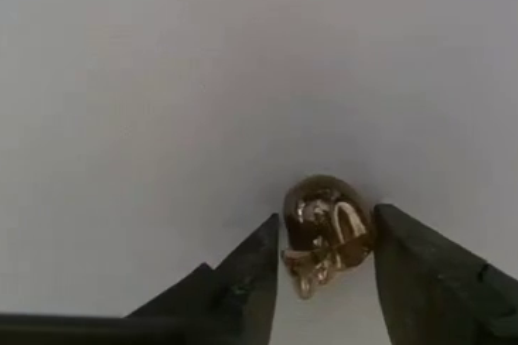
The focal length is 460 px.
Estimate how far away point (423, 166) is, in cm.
10.6
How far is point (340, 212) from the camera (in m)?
0.10
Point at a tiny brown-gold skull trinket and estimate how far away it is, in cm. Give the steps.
Pixel: (323, 217)
Endpoints: (292, 188), (344, 269)
Size in pixels = sqrt((344 - 292)**2 + (269 - 188)**2) = 96 px
Real size ~ 2.0 cm
Depth = focal length * real size / size in pixels = 460 * 2.0 / 96 = 9.6 cm
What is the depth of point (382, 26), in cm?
10.2
